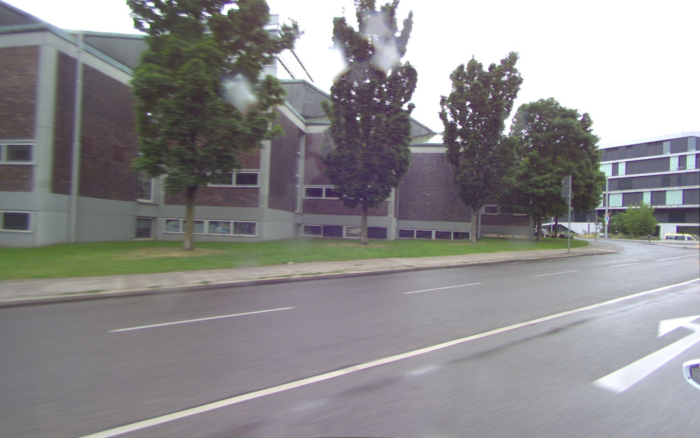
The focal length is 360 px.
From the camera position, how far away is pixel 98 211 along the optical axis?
18.3 m

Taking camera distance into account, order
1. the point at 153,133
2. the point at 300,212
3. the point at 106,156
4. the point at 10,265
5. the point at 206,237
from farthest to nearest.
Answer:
the point at 300,212
the point at 206,237
the point at 106,156
the point at 153,133
the point at 10,265

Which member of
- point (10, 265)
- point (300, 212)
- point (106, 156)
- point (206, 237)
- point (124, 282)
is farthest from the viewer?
point (300, 212)

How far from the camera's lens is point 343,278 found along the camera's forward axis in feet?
35.6

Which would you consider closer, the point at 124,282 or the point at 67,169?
the point at 124,282

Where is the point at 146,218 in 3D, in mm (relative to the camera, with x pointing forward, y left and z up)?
(22495, 12906, 166)

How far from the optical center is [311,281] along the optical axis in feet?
34.4

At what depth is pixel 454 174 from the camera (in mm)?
27761

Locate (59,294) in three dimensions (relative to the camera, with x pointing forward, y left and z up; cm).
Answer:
(770, 628, -149)

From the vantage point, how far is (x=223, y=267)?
11.7 meters

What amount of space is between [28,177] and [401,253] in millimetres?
16664

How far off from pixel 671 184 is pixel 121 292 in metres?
99.4

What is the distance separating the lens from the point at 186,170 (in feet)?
46.9

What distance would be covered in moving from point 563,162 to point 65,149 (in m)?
33.0

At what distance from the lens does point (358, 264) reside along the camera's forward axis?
515 inches

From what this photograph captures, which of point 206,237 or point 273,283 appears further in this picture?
point 206,237

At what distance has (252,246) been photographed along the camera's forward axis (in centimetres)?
1757

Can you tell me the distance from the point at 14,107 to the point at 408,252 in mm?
18514

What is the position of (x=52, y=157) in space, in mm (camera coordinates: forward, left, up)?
(15926, 13310, 2751)

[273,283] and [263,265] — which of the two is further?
[263,265]

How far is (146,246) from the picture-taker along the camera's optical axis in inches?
648

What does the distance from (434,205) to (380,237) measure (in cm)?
881

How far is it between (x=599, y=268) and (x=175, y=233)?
72.0 ft
